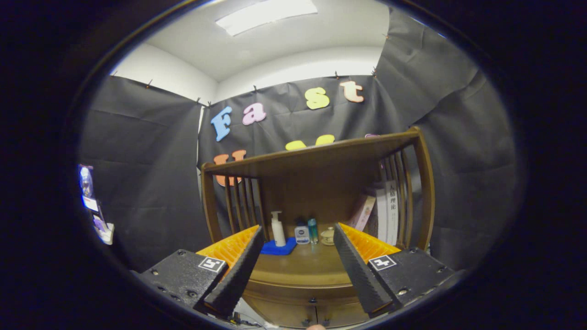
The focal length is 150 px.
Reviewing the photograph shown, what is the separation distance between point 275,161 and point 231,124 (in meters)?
0.984

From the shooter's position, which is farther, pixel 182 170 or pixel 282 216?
pixel 182 170

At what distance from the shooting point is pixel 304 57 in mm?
1441

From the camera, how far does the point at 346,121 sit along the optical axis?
88.2cm

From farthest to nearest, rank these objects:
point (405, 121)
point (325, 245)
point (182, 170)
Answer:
1. point (182, 170)
2. point (405, 121)
3. point (325, 245)

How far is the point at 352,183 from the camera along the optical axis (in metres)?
0.569

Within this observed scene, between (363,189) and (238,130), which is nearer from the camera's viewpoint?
(363,189)

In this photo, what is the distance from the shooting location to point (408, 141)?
0.846ft

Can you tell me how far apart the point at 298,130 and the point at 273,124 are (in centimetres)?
19.8

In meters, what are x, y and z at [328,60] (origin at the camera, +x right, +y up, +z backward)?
(0.381, 1.520, -1.327)

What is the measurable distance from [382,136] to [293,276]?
466 millimetres

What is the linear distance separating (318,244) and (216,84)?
296.7 centimetres

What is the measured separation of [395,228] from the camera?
0.352 meters

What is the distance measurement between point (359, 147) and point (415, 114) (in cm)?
78.5

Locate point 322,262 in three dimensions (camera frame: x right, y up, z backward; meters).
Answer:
(0.081, -0.355, -0.372)

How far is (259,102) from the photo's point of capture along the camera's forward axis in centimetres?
106.6

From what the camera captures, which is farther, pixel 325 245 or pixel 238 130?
pixel 238 130

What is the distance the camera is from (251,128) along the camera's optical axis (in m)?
1.027

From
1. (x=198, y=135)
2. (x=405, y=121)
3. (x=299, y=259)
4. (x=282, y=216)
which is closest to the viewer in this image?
(x=299, y=259)

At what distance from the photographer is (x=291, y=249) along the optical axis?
19.35 inches

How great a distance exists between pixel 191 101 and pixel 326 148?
60.18 inches

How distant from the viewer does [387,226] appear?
14.46 inches

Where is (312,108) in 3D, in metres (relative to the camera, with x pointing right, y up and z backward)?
(0.104, 0.466, -0.954)
